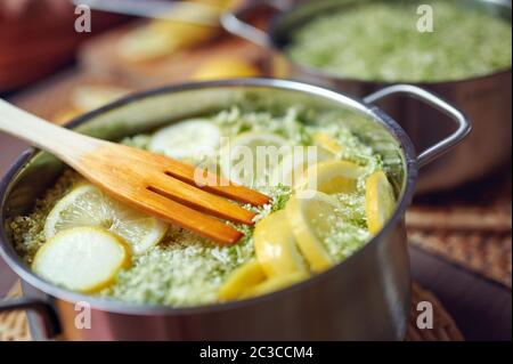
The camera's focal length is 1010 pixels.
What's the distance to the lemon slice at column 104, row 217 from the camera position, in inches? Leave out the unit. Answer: 21.5
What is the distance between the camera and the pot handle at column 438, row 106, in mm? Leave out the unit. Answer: 567
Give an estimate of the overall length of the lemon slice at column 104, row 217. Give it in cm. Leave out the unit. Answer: 6.1
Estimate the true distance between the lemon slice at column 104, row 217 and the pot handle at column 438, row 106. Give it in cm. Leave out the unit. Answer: 19.5
